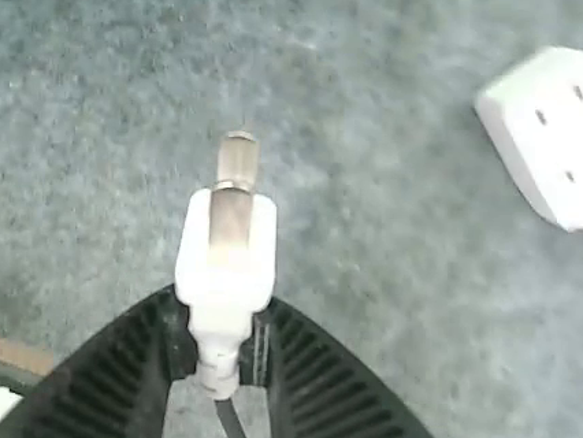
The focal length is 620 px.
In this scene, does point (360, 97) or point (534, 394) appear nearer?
point (360, 97)

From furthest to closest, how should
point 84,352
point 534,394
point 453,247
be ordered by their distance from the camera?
point 534,394
point 453,247
point 84,352

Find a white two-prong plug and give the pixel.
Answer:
(227,248)

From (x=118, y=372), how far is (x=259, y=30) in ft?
0.355

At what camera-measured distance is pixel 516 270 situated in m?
0.214

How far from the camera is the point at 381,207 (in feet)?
0.651

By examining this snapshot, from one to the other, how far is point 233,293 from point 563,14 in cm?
13.6

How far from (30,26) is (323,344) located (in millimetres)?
118

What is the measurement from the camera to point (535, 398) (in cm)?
23.4

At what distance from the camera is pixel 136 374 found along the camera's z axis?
4.06 inches

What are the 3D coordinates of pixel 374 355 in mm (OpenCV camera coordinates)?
(29, 47, 216)

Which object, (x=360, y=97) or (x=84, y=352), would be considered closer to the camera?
(x=84, y=352)

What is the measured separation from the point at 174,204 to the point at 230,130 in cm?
2.8

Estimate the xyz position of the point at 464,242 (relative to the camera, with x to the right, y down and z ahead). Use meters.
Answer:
(0.057, 0.008, 0.208)

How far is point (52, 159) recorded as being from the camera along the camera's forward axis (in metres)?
0.176

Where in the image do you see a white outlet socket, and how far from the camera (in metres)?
(560, 138), 0.181 metres

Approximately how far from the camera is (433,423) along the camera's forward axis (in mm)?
230

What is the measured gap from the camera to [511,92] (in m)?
0.179

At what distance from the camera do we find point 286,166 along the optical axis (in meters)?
0.188
